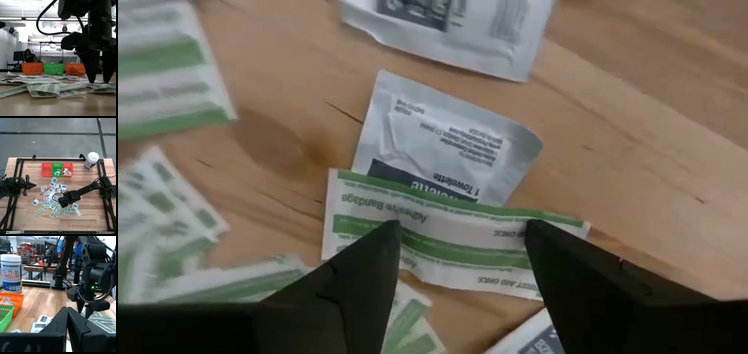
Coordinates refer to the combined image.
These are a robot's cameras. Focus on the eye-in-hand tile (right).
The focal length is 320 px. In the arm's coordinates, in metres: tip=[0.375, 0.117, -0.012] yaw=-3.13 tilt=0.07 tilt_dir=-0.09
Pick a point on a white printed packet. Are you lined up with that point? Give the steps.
White printed packet: at (448, 137)
Where the gripper would land: (469, 231)
Error right in the image ≈ -0.008 m
Error up in the image ≈ 0.033 m
Image right, in the arm's axes = (cos(yaw), sin(yaw)) = (cos(-3.13), sin(-3.13)) = (-1.000, -0.012)
Image up, in the arm's axes = (-sin(yaw), cos(yaw)) = (0.012, -1.000)
Move = error right × image right + error up × image up = -0.008 × (-1.000, -0.012) + 0.033 × (0.012, -1.000) = (0.008, -0.033) m
New position = tip + move = (0.375, 0.117) + (0.008, -0.033) = (0.383, 0.084) m
Distance to move = √(0.008² + (-0.033)²) = 0.034 m
Lined up (within 0.02 m)? 0.034 ≥ 0.02, so no
